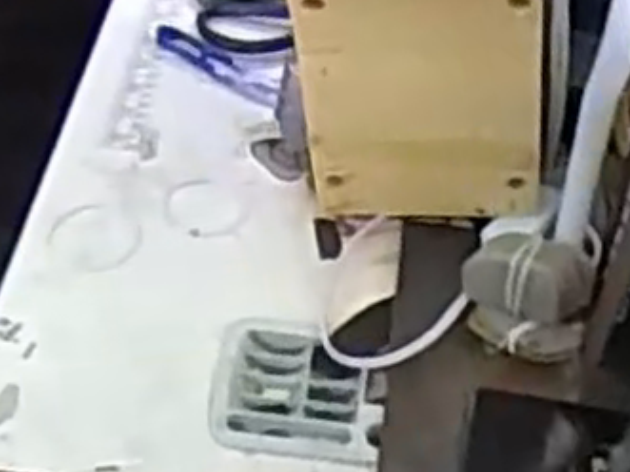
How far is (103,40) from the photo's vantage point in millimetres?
926

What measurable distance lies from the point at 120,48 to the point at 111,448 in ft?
1.086

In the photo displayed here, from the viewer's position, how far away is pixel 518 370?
2.397 ft

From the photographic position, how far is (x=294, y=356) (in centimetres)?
74.4

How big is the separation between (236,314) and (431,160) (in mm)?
139

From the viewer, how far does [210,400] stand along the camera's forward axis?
708 millimetres

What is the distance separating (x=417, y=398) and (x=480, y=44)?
0.190m

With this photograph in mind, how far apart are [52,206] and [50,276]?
53 mm

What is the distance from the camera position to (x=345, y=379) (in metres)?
0.736

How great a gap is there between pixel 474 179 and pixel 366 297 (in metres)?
0.092

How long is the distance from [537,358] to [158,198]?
250 mm

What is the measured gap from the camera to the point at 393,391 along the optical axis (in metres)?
0.728

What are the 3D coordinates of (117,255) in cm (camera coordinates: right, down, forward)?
(-11.4, 1.1, 78.6)

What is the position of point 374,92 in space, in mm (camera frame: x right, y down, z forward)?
(32, -79, 732)

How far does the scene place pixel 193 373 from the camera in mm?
720

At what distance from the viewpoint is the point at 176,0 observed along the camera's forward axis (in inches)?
37.58

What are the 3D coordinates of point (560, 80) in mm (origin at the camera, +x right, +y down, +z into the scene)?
(137, -87, 745)

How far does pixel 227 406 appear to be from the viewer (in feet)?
2.326
